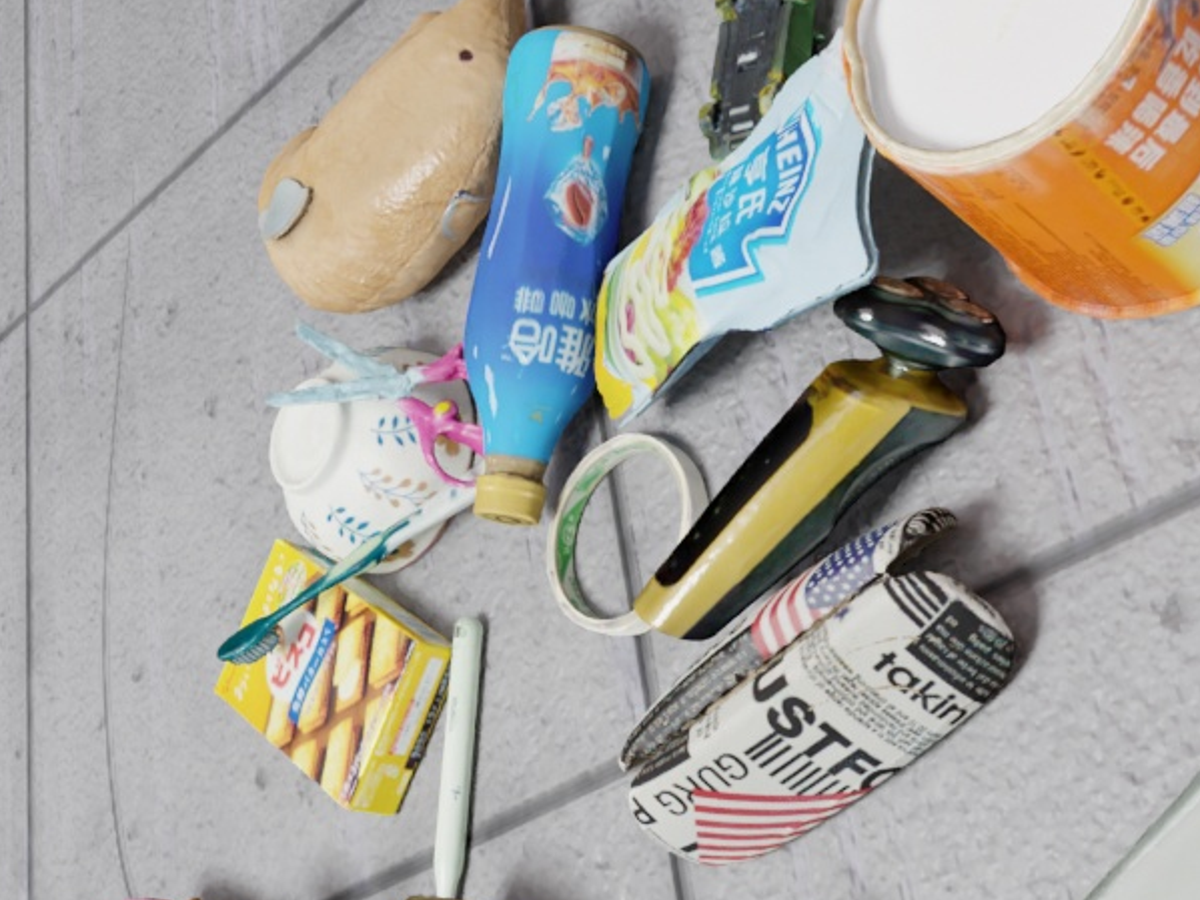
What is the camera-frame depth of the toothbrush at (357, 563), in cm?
85.9
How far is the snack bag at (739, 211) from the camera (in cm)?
70.9
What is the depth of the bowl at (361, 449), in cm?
89.5
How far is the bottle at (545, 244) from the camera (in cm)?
81.5
